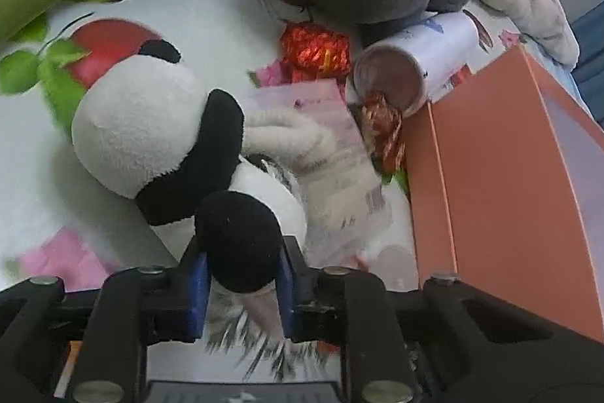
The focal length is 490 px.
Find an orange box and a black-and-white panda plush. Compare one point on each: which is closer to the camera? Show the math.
Orange box: at (531, 206), depth ≈ 25.6 cm
Black-and-white panda plush: at (159, 137), depth ≈ 16.7 cm
Comparison: 16.7 < 25.6
Closer: black-and-white panda plush
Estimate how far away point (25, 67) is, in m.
0.222
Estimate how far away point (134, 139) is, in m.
0.167
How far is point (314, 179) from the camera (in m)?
0.278
